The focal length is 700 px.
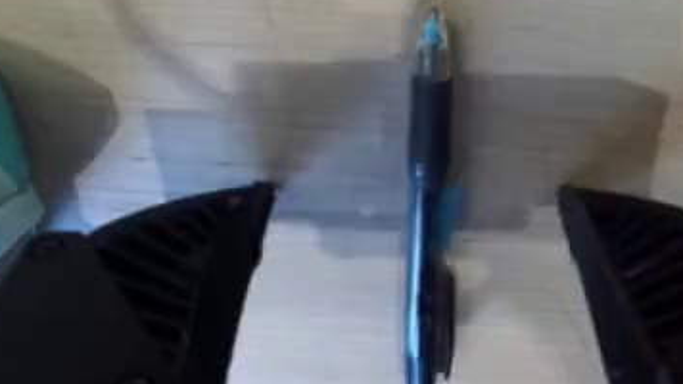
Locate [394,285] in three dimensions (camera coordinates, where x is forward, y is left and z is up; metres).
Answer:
(0.232, -0.018, -0.030)

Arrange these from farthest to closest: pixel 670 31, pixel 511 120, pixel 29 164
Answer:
pixel 29 164 > pixel 511 120 > pixel 670 31

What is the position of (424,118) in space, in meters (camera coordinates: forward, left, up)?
(0.183, -0.022, 0.019)

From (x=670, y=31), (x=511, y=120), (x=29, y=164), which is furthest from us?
(x=29, y=164)

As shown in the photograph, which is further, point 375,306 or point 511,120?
point 375,306

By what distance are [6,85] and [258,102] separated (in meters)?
0.07

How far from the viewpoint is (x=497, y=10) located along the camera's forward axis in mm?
172

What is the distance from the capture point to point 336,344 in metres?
0.25

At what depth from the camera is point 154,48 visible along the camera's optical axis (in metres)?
0.19

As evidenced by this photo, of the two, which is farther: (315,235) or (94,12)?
(315,235)

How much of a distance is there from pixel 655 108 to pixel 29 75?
17.1 cm

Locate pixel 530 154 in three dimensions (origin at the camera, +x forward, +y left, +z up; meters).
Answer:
(0.196, -0.054, 0.011)

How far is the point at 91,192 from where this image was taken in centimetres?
22.2

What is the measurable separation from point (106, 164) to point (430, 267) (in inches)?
4.00

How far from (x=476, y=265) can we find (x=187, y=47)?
0.11 meters

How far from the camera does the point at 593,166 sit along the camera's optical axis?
19.6 cm

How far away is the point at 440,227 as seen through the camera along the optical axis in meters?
0.21

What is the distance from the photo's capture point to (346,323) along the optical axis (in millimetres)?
244

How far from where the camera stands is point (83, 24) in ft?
0.62

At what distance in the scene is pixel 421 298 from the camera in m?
0.22

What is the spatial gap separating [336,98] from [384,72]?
16 mm

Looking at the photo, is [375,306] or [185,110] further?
[375,306]
